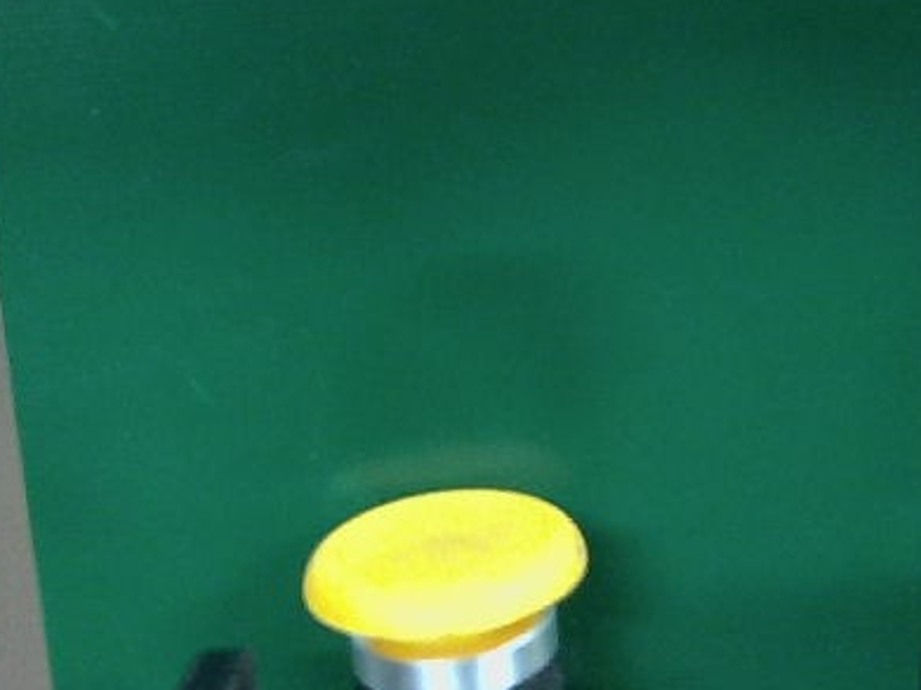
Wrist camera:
To face the button at (446, 566) head-on, the hand should translate 0.8 inches to the left and 0.8 inches up.
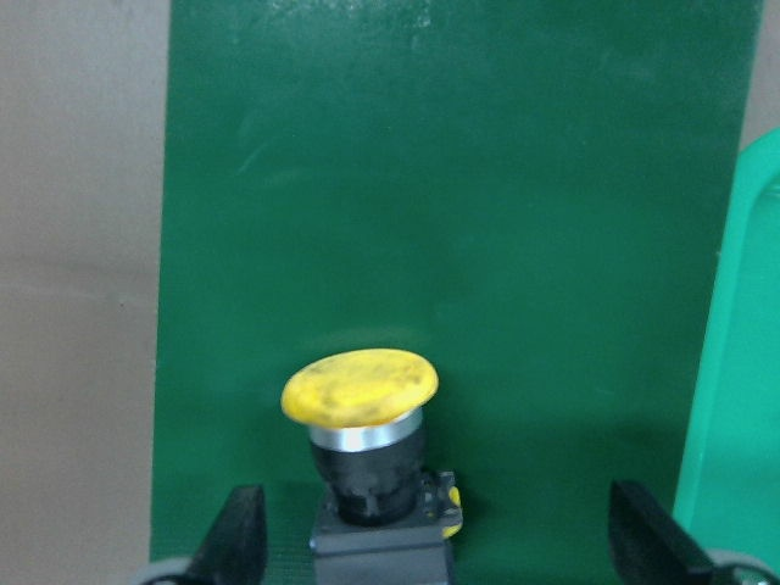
To face the green belt at (488, 183) head-on, the hand should translate 0.5 inches to the right and 3.5 inches up.
